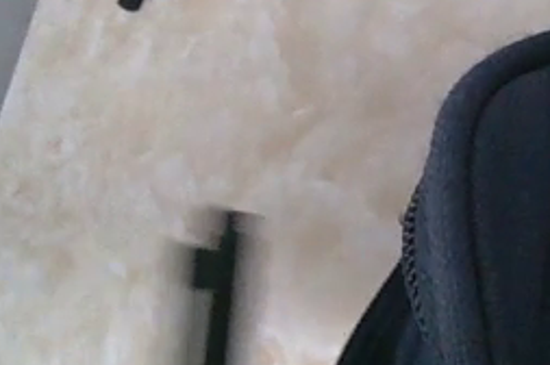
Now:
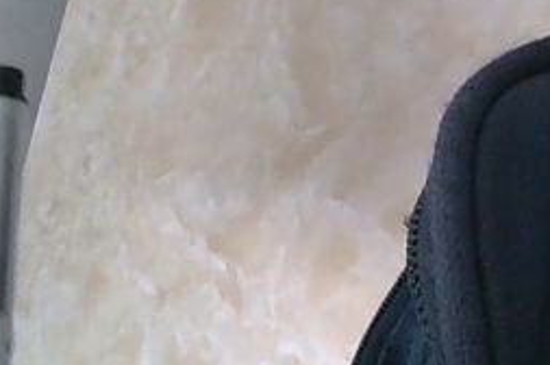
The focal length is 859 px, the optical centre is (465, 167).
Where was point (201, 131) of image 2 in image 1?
[182, 111]
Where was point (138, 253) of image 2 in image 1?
[109, 233]
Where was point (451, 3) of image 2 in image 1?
out of view
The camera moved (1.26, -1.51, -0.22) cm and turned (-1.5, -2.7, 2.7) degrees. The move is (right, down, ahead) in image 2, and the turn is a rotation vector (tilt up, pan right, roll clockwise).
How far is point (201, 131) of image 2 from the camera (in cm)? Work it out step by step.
In image 1: (182, 111)
Lens distortion: small
Without the rotation = (182, 111) rotated by (1.5, 2.7, -2.7) degrees = (223, 102)
Parallax in y = 102 − 131 = -29 px
Pixels from centre = 102 − 167 = -65 px
Depth = (focal length × move down − pixels from centre × move ahead) ÷ parallax = (859 × (-1.51) − (-65) × (-0.22)) ÷ (-29) = (-1297.09 − 14.3) ÷ (-29) = -1311.39 ÷ (-29) = 45.2 cm
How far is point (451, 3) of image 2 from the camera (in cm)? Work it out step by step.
In image 1: out of view, so can't triangulate
Estimated depth ≈ 34.2 cm
